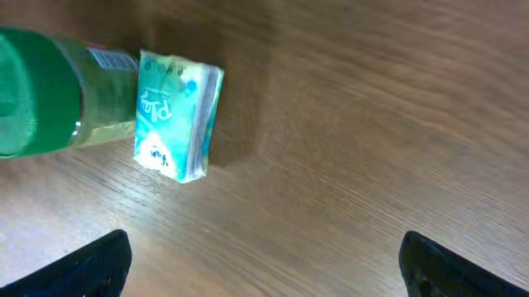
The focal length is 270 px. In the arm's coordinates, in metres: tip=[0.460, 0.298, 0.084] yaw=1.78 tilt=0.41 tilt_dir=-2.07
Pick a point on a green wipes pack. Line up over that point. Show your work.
Green wipes pack: pixel (180, 82)
Spot straight below the gripper: (304, 180)
Gap right in the image ≈ -0.069 m
Gap up in the image ≈ 0.062 m
Image right, in the arm's axes = (cos(yaw), sin(yaw)) = (cos(1.78), sin(1.78)) = (-0.208, 0.978)
Image up, in the arm's axes = (-sin(yaw), cos(yaw)) = (-0.978, -0.208)
Move = gap right × image right + gap up × image up = -0.069 × (-0.208, 0.978) + 0.062 × (-0.978, -0.208) = (-0.046, -0.080) m
Goal = tip + move = (0.460, 0.298) + (-0.046, -0.080) = (0.414, 0.218) m
Distance to move = √((-0.046)² + (-0.080)²) = 0.092 m
Lined up before moving (within 0.02 m)? 0.092 ≥ 0.02, so no
